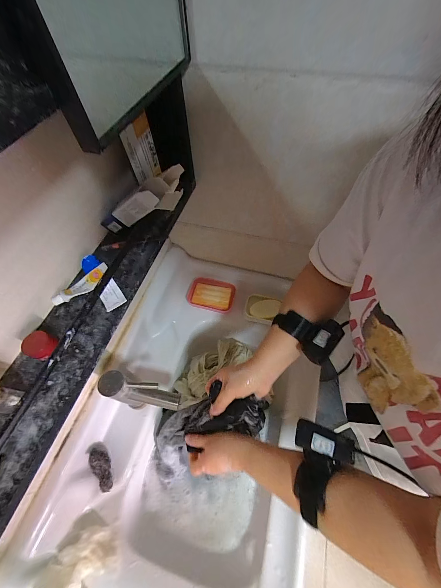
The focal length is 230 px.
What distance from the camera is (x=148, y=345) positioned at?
1.989 feet

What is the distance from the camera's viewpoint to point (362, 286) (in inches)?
11.83

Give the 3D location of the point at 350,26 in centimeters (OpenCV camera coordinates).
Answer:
(14.7, -30.4, 26.7)

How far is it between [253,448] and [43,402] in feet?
0.933

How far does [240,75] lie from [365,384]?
47.0cm

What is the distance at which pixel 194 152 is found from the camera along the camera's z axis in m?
0.415

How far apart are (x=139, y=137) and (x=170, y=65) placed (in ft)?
0.388

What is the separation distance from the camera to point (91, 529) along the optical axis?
43.8 centimetres

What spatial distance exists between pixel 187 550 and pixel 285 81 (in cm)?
81.6

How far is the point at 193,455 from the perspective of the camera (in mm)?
406

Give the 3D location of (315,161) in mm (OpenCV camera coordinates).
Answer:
(160, -222, 394)

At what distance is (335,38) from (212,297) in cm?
52.8

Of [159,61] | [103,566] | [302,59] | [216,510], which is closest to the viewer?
[302,59]

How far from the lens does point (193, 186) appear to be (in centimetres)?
48.7

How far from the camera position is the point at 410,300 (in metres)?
0.218

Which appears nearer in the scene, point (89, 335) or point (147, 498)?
point (89, 335)

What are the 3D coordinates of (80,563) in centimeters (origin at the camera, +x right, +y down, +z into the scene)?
(-24.4, 47.0, 41.0)

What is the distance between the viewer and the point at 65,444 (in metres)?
0.453

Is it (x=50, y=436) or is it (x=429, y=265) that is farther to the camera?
(x=50, y=436)

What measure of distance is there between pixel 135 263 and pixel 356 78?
39.3cm

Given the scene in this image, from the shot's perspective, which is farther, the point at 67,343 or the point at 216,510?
the point at 216,510

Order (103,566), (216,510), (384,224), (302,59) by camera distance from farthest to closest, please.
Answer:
(216,510)
(103,566)
(302,59)
(384,224)

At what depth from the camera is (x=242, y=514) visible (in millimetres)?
490
